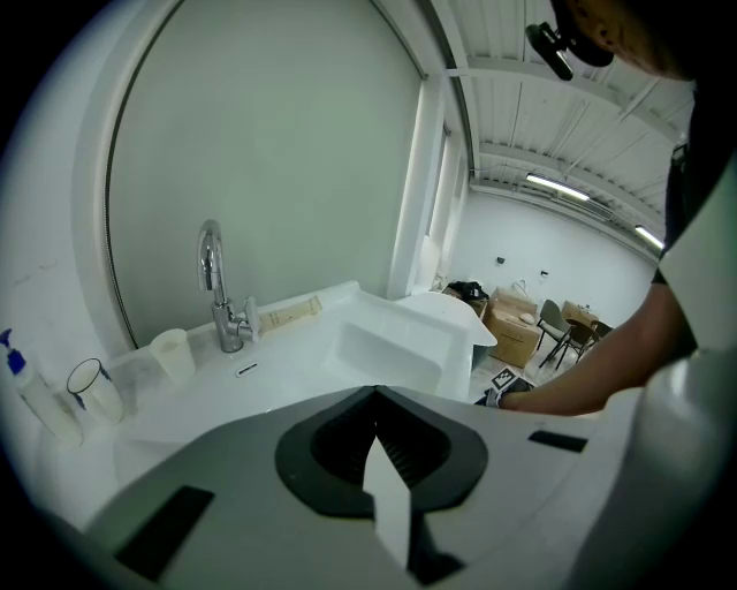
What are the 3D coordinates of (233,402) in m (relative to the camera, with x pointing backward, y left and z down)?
(-0.267, 0.285, 0.216)

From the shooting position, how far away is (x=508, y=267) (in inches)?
138.31

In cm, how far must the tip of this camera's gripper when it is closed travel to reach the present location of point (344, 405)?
4.0

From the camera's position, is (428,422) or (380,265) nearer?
(428,422)

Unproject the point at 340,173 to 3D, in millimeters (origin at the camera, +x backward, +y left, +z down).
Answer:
(-683, 146, -562)

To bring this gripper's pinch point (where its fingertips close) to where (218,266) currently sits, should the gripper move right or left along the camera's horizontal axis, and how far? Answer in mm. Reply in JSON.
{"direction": "left", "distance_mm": 274}

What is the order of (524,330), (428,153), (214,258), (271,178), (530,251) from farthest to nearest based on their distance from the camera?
(530,251), (524,330), (428,153), (271,178), (214,258)

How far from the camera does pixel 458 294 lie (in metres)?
1.960

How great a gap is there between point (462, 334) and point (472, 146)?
3264 mm

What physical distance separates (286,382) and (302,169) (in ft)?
2.284

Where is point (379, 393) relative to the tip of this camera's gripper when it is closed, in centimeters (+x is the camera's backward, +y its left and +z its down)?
(1.7, 0.4, 0.2)

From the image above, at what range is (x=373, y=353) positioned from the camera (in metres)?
0.482

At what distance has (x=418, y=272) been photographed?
8.011 ft

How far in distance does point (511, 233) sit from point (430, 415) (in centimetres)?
478.9

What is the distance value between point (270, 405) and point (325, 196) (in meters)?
0.762

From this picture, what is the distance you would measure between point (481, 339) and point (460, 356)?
0.545m

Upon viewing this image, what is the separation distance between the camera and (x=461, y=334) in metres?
0.514

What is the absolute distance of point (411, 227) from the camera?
53.05 inches

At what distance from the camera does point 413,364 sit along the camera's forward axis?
0.430m

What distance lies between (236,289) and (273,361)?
0.294 m

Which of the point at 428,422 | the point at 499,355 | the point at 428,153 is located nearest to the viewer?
the point at 428,422

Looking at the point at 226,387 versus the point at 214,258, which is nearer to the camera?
the point at 214,258

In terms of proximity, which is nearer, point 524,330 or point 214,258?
point 214,258

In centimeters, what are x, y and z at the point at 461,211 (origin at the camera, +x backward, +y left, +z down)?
(-306.9, -177.7, -173.0)

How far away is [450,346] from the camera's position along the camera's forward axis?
1.545 ft

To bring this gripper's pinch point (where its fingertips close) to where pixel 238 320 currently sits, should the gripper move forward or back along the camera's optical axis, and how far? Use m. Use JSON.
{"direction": "forward", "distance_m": 0.179}

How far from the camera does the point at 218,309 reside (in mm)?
264
